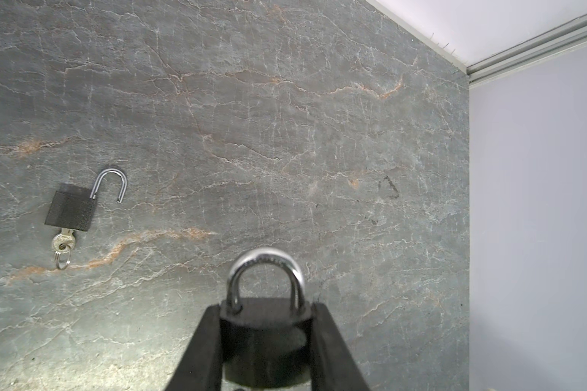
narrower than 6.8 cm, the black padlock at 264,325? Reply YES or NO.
YES.
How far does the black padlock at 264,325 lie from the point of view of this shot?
Approx. 7.9 cm.
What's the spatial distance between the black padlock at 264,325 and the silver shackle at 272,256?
Approx. 1.9 cm.
